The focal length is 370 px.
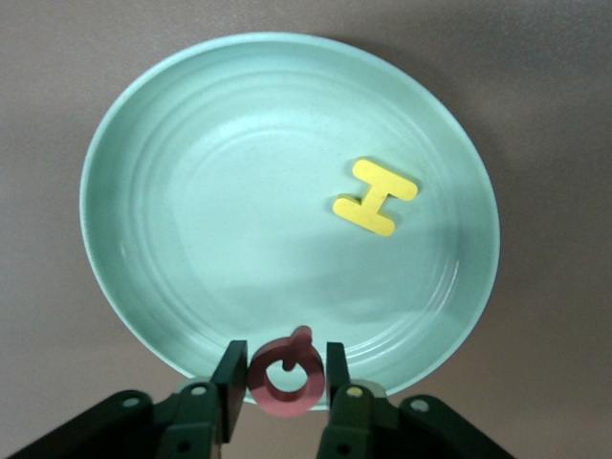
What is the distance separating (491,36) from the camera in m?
0.150

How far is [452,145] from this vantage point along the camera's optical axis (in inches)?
5.89

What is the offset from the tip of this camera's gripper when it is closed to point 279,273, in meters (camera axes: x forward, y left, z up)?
(0.043, 0.006, 0.040)

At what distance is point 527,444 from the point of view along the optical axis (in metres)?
0.249

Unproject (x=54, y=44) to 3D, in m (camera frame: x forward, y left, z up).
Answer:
(0.171, 0.118, 0.088)

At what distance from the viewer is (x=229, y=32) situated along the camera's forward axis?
16.1 cm

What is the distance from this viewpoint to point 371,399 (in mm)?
115

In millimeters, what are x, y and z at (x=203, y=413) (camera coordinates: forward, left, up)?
(102, 29, -50)

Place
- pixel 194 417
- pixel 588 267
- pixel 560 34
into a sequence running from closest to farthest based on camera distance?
pixel 194 417
pixel 560 34
pixel 588 267

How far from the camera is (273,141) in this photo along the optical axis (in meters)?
0.176

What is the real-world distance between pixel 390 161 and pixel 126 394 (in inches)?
5.43

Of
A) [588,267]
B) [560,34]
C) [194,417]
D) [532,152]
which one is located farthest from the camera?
[588,267]

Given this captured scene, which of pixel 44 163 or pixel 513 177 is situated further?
pixel 44 163

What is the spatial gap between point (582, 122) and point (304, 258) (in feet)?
0.468

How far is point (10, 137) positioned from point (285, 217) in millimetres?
151

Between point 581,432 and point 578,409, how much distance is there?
2.2 cm

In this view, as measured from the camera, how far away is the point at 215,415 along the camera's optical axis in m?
0.103

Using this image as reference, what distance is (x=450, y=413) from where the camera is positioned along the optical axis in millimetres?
106

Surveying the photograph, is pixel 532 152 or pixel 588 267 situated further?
pixel 588 267

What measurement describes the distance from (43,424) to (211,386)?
284 mm

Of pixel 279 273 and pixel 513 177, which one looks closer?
pixel 513 177

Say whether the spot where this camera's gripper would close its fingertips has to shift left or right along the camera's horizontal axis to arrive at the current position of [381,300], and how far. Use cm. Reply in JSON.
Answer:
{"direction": "right", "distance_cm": 5.0}

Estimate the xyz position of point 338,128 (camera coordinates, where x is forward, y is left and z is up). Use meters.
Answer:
(0.169, -0.013, 0.048)

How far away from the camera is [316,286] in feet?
0.681

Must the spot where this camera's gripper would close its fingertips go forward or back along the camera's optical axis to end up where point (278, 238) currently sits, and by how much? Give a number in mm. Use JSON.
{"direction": "forward", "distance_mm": 34}

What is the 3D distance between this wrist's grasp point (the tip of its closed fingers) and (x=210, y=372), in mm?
82

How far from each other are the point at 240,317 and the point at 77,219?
4.33 inches
